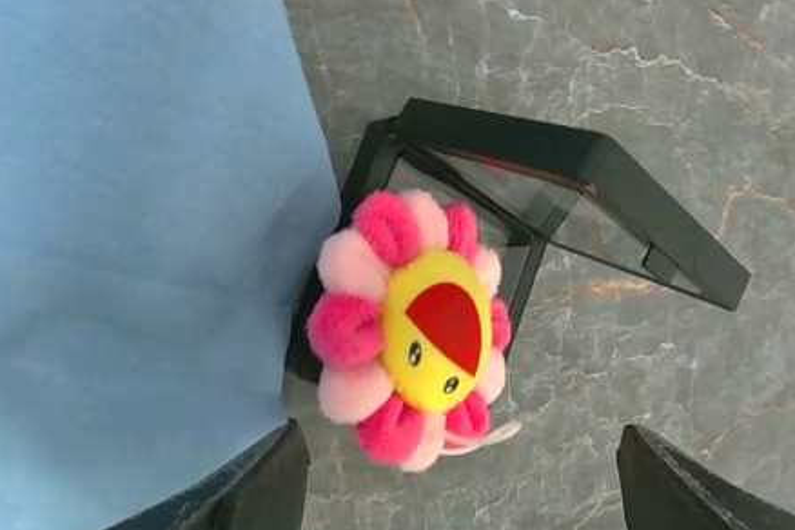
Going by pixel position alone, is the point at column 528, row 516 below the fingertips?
yes
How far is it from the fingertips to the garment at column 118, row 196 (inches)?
3.2 inches
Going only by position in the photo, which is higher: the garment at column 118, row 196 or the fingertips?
the garment at column 118, row 196
